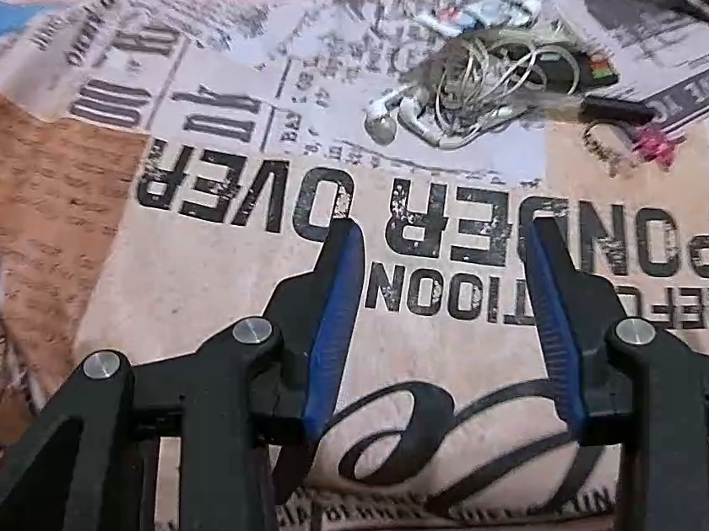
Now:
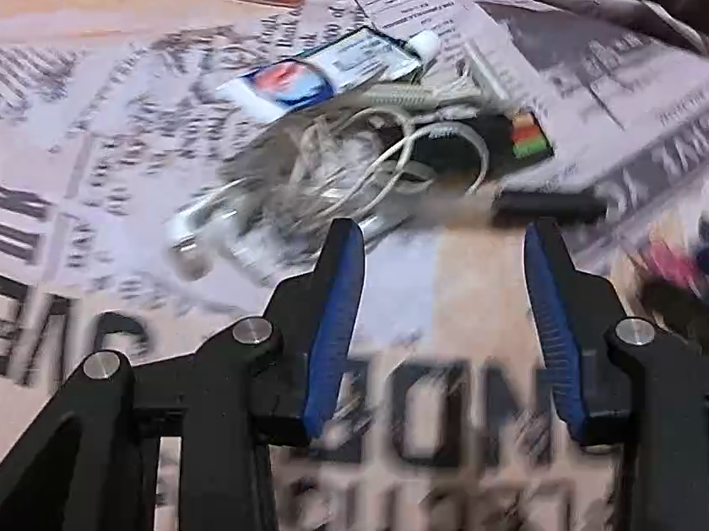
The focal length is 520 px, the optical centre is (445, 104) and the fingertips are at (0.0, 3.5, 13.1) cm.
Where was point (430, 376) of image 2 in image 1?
[547, 207]
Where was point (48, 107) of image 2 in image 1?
[249, 40]
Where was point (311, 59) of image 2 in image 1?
[465, 8]
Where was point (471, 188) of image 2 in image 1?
[567, 93]
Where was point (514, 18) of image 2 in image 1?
out of view
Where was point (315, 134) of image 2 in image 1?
[477, 48]
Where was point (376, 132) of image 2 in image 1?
[505, 56]
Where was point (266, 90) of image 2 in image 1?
[445, 21]
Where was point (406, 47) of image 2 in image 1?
[521, 7]
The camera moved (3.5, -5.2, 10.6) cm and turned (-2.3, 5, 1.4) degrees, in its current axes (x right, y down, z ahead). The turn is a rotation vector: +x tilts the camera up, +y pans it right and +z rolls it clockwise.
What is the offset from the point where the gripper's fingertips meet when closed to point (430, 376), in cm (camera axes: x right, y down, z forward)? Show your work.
Same point in image 1: (547, 207)
Lens distortion: too large to triangulate
Depth ≈ 16.0 cm
Right of the camera ≈ -0.5 cm
Down from the camera ≈ 9.3 cm
From the fingertips = (right, down, depth) - fingertips = (-0.5, 9.3, 16.0) - (0.0, 3.5, 13.1) = (-0.5, 5.8, 2.9) cm
Would closing now pinch that exact spot? no
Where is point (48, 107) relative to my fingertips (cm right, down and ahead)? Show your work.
Same point in image 1: (249, 40)
Lens distortion: too large to triangulate
Depth ≈ 19.1 cm
Right of the camera ≈ -18.6 cm
Down from the camera ≈ 0.1 cm
From the fingertips = (right, down, depth) - fingertips = (-18.6, 0.1, 19.1) - (0.0, 3.5, 13.1) = (-18.6, -3.4, 6.0) cm
Would closing now pinch that exact spot? no
